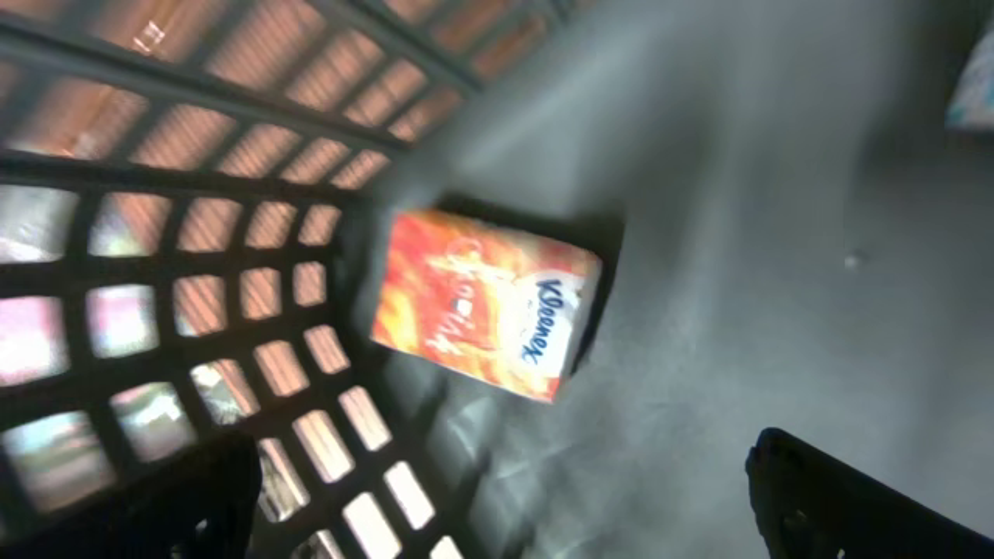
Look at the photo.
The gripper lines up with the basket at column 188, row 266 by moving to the left.
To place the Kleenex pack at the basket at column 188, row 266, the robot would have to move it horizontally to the left in the image.
